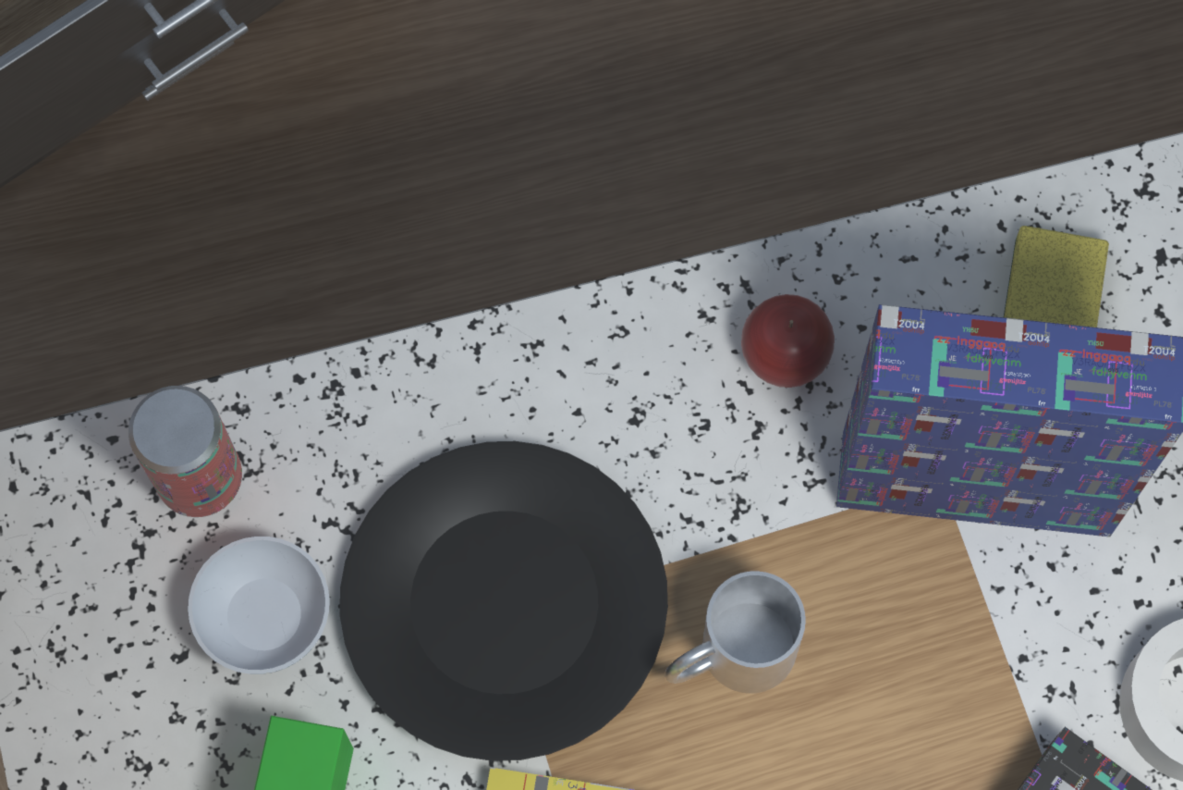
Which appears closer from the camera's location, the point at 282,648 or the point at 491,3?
the point at 282,648

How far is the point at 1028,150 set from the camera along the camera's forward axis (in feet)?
9.559

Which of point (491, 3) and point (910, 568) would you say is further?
point (491, 3)

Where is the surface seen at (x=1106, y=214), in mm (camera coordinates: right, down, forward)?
(402, -141, 2018)

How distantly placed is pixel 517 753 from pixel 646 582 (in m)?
0.159

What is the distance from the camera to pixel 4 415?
2.823m

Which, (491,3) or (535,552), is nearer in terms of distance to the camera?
(535,552)

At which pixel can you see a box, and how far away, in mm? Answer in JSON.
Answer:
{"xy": [1008, 420], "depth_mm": 1707}

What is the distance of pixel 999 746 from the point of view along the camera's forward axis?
1.886 meters

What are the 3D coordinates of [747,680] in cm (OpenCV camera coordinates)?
(11.2, 20.5, 185.8)

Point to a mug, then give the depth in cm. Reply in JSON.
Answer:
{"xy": [747, 635], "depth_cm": 190.9}

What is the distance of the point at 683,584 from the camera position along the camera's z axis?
1.926m

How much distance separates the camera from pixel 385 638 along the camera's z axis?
74.94 inches

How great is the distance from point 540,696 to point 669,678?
0.105 meters

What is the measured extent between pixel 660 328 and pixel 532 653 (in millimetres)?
273

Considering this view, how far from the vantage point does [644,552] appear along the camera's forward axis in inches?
75.57

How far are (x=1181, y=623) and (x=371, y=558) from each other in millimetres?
593

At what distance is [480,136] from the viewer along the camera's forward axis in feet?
9.593

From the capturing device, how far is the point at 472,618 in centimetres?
191.5
